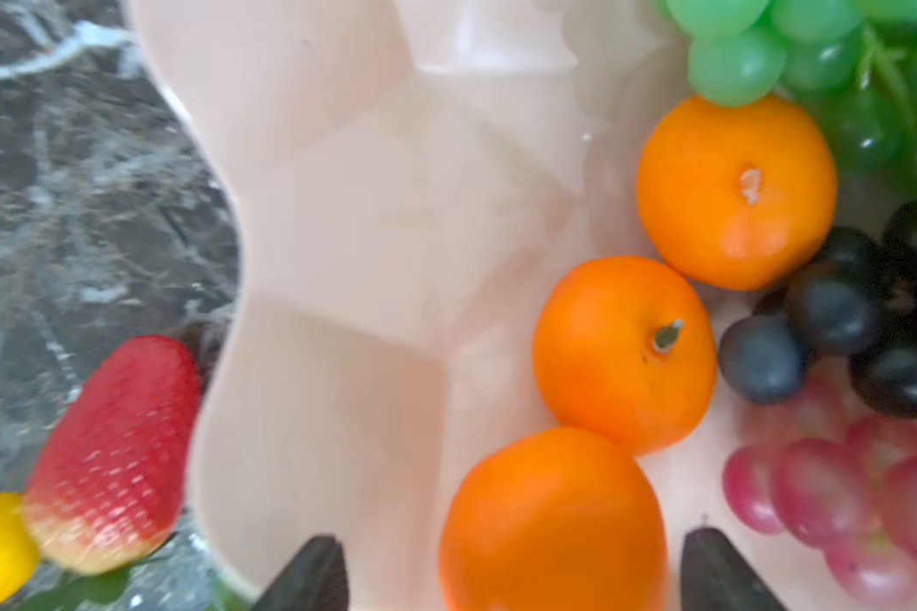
Operator: If sunlight bounced off a mirror at the orange at (554,534) and landed on the strawberry at (108,477), which way in the frame would the reflected light travel, right or left?
Options: right | left
Robot: left
Operator: To bring the strawberry at (108,477) horizontally closer to the orange at (554,534), is moving it rightward in the image the wrong way?
Options: yes | no
Robot: no
Operator: If the true camera distance of the orange at (554,534) were mistakenly recorded as the distance of the strawberry at (108,477), would the recorded value for the strawberry at (108,477) be too high or too low?
Options: too low | too high
Robot: too low
Operator: Suppose you list the objects from nearest to farthest relative to the camera. Is the orange at (554,534) listed earlier than the strawberry at (108,477)?
Options: no | yes
Robot: yes
